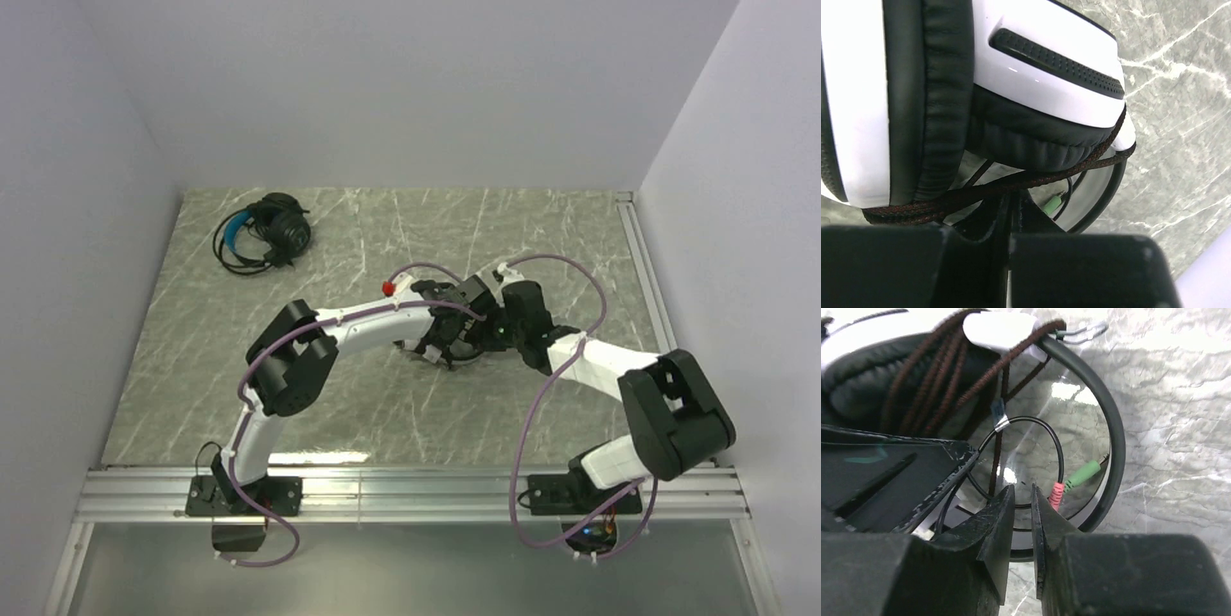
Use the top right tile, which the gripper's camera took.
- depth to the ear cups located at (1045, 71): 8 centimetres
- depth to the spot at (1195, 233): 39 centimetres
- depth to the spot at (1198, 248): 43 centimetres
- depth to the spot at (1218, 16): 22 centimetres
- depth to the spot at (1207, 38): 23 centimetres
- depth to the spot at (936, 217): 10 centimetres
